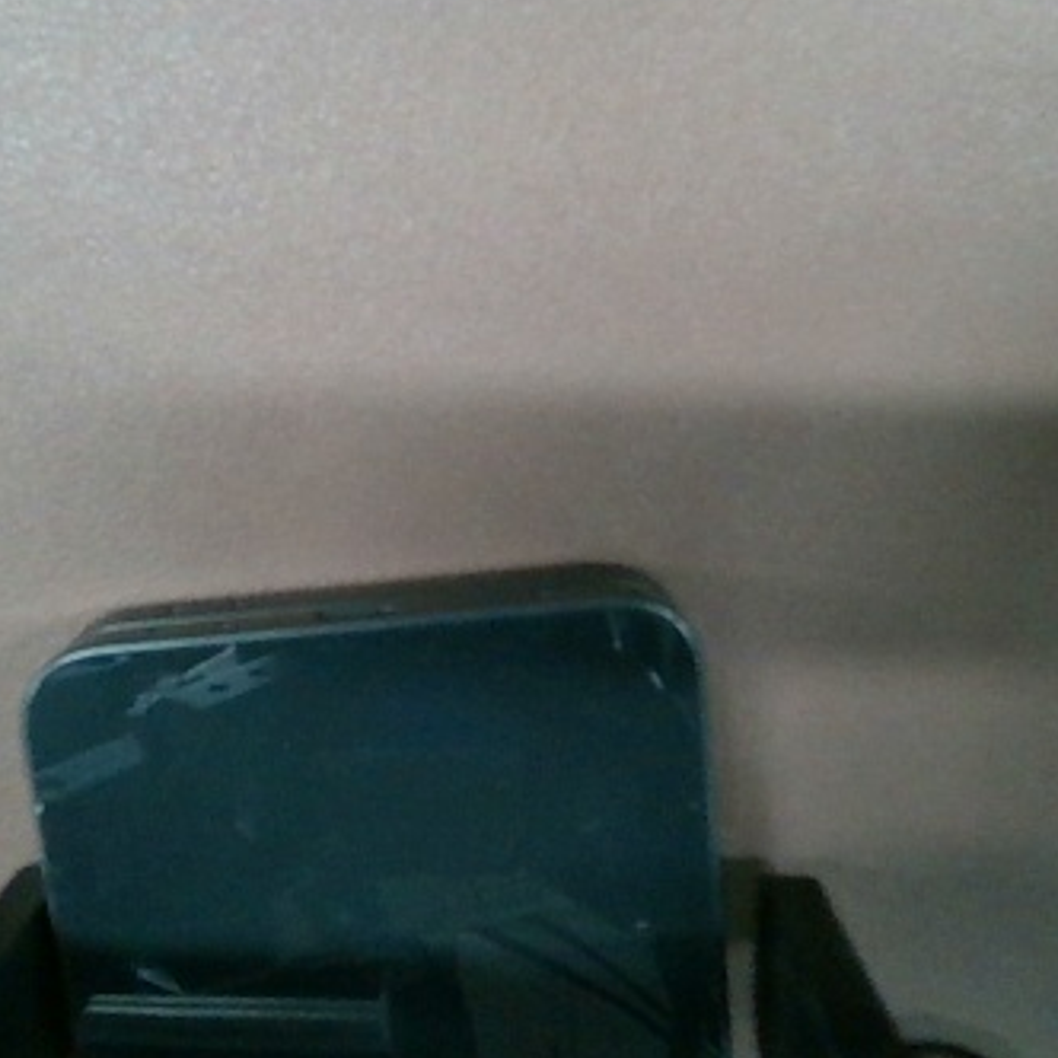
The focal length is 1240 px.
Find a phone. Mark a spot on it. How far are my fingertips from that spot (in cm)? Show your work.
Where the fingertips would meet: pixel (430, 912), depth: about 16.4 cm
Phone: pixel (380, 839), depth: about 13.3 cm
Ahead = object depth - fingertip depth = 13.3 - 16.4 = -3.1 cm
Right of the fingertips: about -0.3 cm
Down from the fingertips: about -1.9 cm
Total distance = sqrt(ahead^2 + right^2 + down^2) = sqrt((-3.1)^2 + (-0.3)^2 + (-1.9)^2) = 3.6 cm
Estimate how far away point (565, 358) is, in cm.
13.8
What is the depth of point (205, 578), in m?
0.139
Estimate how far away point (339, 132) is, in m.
0.133
